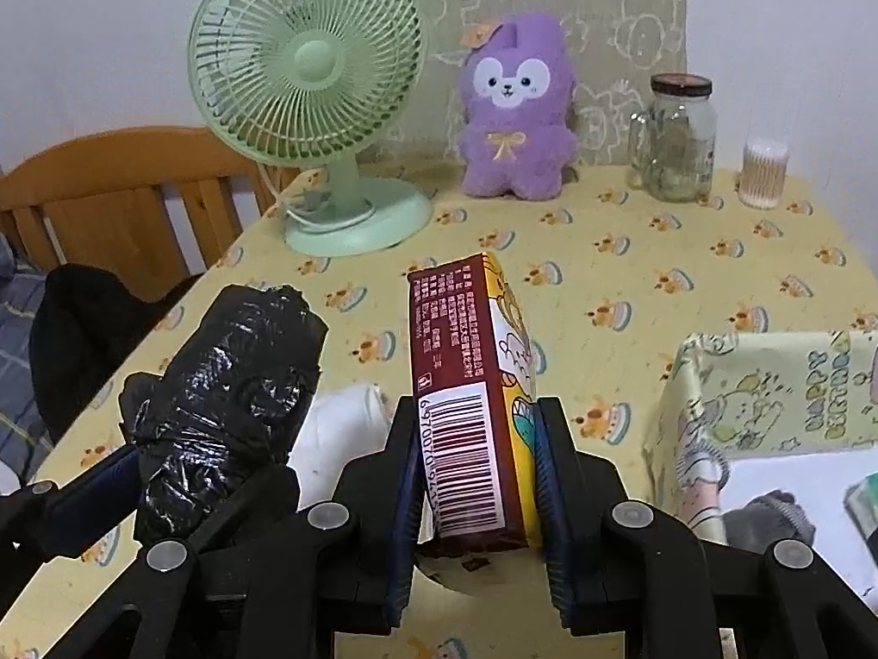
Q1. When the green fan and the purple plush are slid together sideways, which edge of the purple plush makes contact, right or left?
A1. left

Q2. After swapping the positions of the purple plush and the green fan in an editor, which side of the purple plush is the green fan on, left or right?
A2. right

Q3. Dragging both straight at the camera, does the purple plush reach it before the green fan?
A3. no

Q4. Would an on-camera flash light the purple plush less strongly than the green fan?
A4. yes

